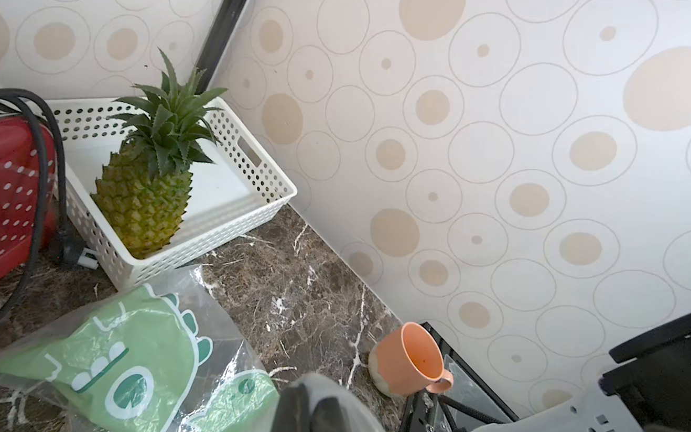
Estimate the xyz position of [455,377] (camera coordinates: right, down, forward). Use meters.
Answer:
(0.214, 0.301, 0.745)

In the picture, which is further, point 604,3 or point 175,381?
point 604,3

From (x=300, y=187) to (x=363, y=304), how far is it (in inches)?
11.09

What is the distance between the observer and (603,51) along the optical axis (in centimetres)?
54.4

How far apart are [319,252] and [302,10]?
0.448 metres

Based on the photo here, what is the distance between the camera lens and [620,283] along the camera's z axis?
2.111 feet

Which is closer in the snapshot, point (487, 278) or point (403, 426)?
point (403, 426)

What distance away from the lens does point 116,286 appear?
0.410 m

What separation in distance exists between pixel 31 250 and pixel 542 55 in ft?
2.282

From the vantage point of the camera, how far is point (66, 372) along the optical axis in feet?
0.913

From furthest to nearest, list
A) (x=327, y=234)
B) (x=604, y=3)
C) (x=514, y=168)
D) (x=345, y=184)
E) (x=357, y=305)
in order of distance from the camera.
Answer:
1. (x=327, y=234)
2. (x=345, y=184)
3. (x=357, y=305)
4. (x=514, y=168)
5. (x=604, y=3)

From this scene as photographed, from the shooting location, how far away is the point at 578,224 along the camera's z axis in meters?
0.635

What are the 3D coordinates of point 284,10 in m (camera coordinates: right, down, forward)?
(-0.123, -0.384, 0.682)

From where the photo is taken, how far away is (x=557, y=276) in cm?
67.6

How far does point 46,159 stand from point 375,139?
541mm

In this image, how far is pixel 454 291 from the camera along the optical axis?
75.8 cm

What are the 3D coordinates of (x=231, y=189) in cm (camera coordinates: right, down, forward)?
(-22.0, -4.9, 65.4)

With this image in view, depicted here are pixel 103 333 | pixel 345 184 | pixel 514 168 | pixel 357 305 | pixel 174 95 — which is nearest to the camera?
pixel 103 333

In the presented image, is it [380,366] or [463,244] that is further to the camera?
[463,244]

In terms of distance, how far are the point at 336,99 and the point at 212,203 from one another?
31.3 cm

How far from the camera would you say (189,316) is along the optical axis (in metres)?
0.367

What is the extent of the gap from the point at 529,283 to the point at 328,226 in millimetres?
407

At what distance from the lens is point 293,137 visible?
77.0cm
